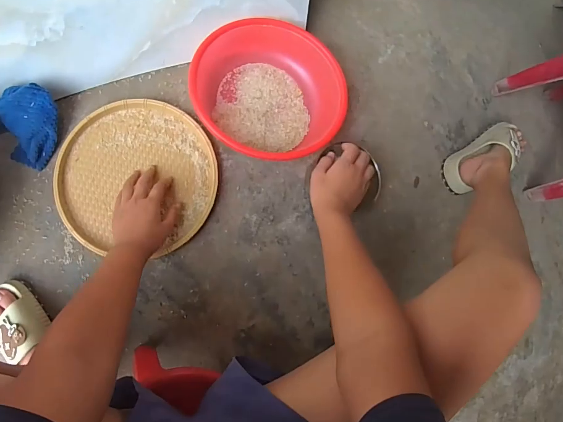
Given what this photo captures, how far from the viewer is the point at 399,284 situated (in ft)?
2.362

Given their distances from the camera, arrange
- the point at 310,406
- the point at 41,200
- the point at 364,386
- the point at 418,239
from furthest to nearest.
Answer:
the point at 418,239
the point at 41,200
the point at 310,406
the point at 364,386

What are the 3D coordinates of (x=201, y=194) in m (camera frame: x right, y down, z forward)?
(-0.129, -0.028, 0.612)

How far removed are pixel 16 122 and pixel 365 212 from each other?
633mm

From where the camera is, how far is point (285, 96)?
68.2 centimetres

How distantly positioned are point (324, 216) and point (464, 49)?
68.3 cm

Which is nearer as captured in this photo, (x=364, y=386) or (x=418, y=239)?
(x=364, y=386)

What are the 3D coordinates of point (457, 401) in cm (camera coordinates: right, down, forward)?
(19.4, 19.3, 33.7)

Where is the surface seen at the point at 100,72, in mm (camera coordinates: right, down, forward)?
(-304, -251, 578)

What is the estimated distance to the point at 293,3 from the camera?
24.32 inches

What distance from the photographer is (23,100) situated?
0.485 meters

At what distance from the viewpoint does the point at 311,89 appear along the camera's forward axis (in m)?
0.663

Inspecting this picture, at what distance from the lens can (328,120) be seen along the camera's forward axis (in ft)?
2.117

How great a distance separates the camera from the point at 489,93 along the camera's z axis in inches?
33.13

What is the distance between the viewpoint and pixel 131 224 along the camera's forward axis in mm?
470

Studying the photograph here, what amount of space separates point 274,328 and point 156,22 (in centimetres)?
55.6

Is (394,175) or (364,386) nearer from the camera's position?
(364,386)

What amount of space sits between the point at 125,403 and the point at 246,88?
1.776 feet

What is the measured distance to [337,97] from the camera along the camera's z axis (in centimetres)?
63.1

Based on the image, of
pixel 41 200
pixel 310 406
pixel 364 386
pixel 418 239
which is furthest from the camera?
pixel 418 239

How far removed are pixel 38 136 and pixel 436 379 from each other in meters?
0.653

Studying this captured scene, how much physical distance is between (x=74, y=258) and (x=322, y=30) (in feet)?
2.132
